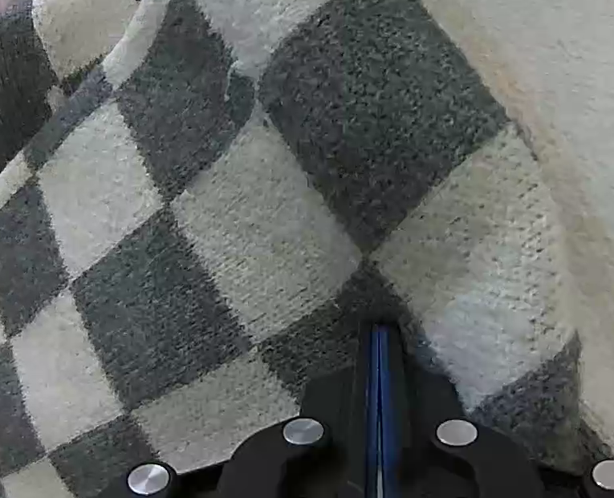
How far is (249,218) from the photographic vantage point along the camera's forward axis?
0.441 ft

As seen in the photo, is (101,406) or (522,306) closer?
(522,306)

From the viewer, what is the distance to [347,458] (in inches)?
3.01

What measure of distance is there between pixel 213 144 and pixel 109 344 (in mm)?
77

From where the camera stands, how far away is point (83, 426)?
161 millimetres

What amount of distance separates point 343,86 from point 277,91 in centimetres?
2.0

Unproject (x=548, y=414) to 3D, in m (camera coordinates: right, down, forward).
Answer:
(0.051, 0.037, 0.094)

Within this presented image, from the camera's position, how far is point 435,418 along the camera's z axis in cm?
8.4

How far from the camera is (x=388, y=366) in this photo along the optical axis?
98 mm

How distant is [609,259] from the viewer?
0.371 feet

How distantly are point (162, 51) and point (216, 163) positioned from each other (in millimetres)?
47

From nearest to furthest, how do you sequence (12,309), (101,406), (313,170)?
(313,170)
(101,406)
(12,309)

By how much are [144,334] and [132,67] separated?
91 mm

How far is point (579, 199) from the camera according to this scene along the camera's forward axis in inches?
4.64

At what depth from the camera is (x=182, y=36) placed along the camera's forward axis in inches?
5.60

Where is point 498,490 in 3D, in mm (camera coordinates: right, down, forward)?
(26, 36, 62)

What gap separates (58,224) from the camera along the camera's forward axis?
17.6 cm

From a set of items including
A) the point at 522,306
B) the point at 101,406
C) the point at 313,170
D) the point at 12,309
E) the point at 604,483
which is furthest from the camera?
the point at 12,309

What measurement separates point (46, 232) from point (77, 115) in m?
0.047

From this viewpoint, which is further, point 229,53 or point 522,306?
point 229,53

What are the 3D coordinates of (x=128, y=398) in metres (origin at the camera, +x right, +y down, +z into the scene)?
(-0.060, 0.050, 0.152)

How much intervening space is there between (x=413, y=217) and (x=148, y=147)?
0.094 meters
